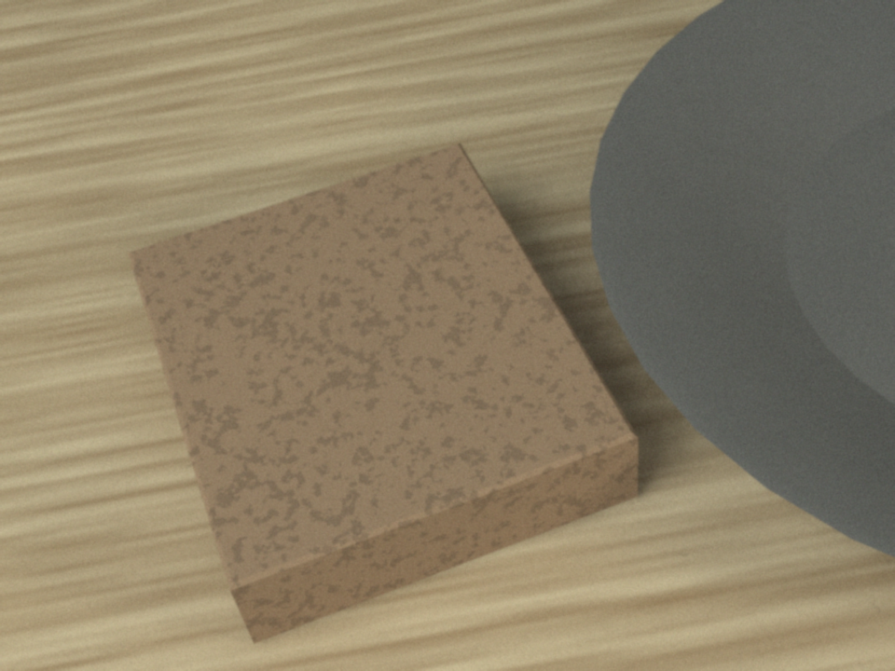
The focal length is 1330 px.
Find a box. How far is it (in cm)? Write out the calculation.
Pixel: (376, 389)
Opposite edges: (187, 449), (559, 307)
Size in pixels = √((559 − 187)² + (449 − 307)²) = 398 px
Physical size ≈ 7.5 cm
Distance from the camera = focal length × physical size ÷ size in pixels = 1330 × 7.5 ÷ 398 = 25.1 cm
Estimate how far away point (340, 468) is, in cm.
23.7
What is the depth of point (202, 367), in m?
0.257
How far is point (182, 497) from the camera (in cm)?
26.2
